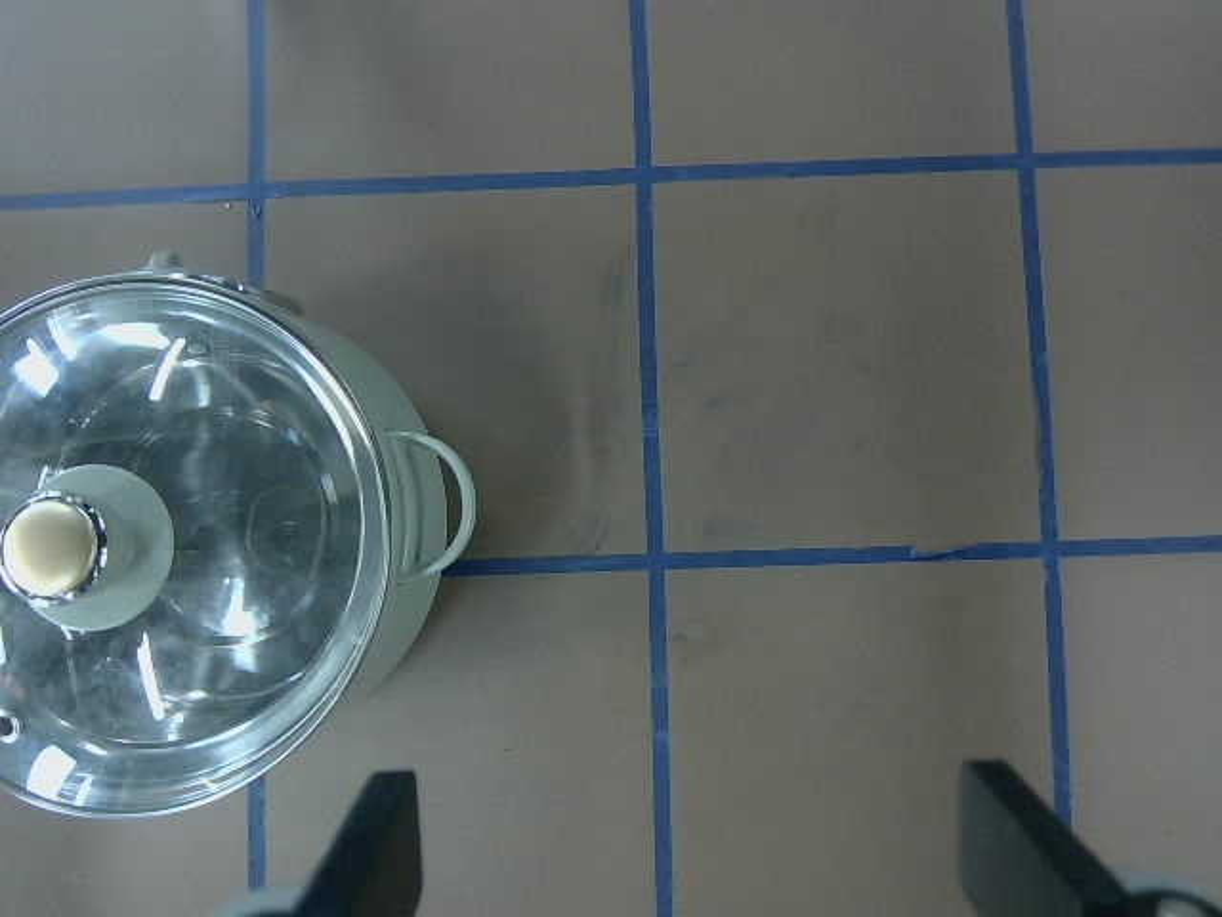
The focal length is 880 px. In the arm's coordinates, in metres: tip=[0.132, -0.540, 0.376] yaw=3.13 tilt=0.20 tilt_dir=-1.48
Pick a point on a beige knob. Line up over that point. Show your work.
Beige knob: at (48, 554)
Spot straight below the gripper: (652, 621)
Error right in the picture ≈ -0.231 m
Error up in the picture ≈ 0.044 m
Picture right, in the arm's axes = (cos(yaw), sin(yaw)) = (cos(3.13), sin(3.13)) = (-1.000, 0.012)
Picture up, in the arm's axes = (-sin(yaw), cos(yaw)) = (-0.012, -1.000)
Move = error right * picture right + error up * picture up = -0.231 * (-1.000, 0.012) + 0.044 * (-0.012, -1.000) = (0.230, -0.047) m
Target = tip + move = (0.132, -0.540) + (0.230, -0.047) = (0.362, -0.587) m
Length of the move = sqrt(0.230^2 + (-0.047)^2) = 0.235 m
Lined up already (within 0.02 m)? 0.235 >= 0.02, so no
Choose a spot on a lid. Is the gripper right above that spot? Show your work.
Lid: at (197, 530)
Spot straight below the gripper: (652, 621)
Error right in the picture ≈ -0.238 m
Error up in the picture ≈ 0.057 m
Picture right, in the arm's axes = (cos(yaw), sin(yaw)) = (cos(3.13), sin(3.13)) = (-1.000, 0.012)
Picture up, in the arm's axes = (-sin(yaw), cos(yaw)) = (-0.012, -1.000)
Move = error right * picture right + error up * picture up = -0.238 * (-1.000, 0.012) + 0.057 * (-0.012, -1.000) = (0.237, -0.060) m
Target = tip + move = (0.132, -0.540) + (0.237, -0.060) = (0.369, -0.600) m
Length of the move = sqrt(0.237^2 + (-0.060)^2) = 0.244 m
Lined up (within 0.02 m)? 0.244 >= 0.02, so no
